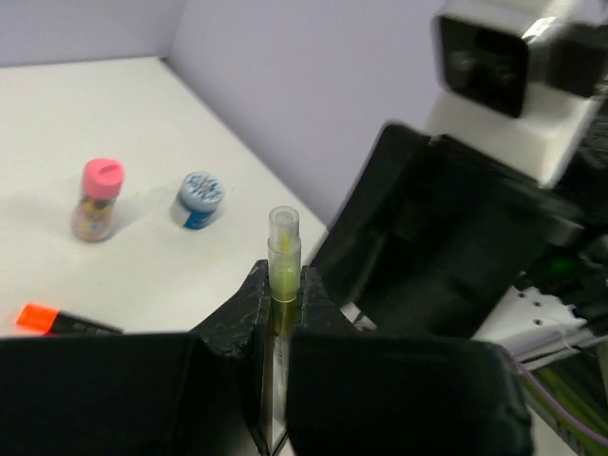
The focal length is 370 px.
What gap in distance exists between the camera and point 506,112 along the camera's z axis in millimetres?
150

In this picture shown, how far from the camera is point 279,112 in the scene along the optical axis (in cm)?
78.0

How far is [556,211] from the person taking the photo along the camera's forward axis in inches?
5.09

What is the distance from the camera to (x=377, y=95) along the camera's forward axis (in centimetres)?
67.2

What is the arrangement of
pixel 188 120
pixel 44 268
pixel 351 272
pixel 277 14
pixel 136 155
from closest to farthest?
pixel 351 272 < pixel 44 268 < pixel 136 155 < pixel 277 14 < pixel 188 120

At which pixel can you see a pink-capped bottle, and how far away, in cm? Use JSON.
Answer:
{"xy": [98, 198], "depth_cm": 43.3}

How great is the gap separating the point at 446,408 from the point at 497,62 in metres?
0.144

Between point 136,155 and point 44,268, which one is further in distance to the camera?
point 136,155

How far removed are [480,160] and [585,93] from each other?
41 millimetres

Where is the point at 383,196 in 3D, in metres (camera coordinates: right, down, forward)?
(0.034, -0.015, 0.159)

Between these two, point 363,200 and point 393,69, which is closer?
point 363,200

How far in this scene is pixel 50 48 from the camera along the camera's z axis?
62.6 centimetres

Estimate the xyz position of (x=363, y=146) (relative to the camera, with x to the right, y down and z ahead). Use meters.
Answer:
(0.115, -0.165, 0.726)

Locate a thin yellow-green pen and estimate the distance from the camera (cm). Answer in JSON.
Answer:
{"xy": [283, 255], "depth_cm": 10.6}

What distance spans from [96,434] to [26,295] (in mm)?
496

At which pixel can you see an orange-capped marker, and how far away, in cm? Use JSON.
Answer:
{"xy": [57, 321], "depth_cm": 40.9}

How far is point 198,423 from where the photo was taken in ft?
0.139

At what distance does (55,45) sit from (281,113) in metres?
0.411

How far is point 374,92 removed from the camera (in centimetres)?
67.2

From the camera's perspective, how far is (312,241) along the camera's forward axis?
0.741 metres
